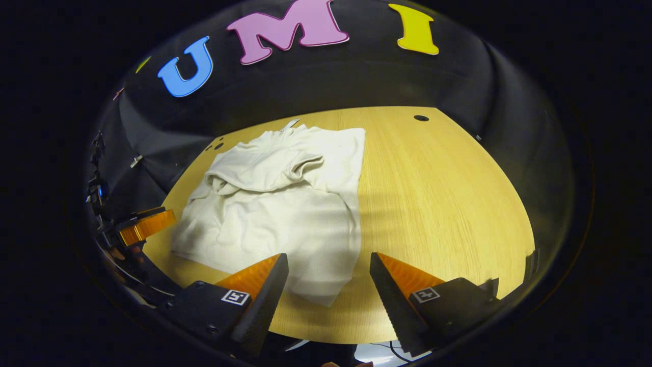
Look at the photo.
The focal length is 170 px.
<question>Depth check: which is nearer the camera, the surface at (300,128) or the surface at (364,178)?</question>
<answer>surface at (364,178)</answer>
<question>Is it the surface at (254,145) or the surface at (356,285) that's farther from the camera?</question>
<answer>surface at (254,145)</answer>
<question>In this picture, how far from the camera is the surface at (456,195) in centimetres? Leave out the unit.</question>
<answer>23.3</answer>
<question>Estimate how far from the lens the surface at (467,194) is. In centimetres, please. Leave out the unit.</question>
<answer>22.5</answer>
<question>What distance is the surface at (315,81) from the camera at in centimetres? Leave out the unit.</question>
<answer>46.2</answer>
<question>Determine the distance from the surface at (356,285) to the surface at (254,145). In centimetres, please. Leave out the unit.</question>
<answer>52.9</answer>
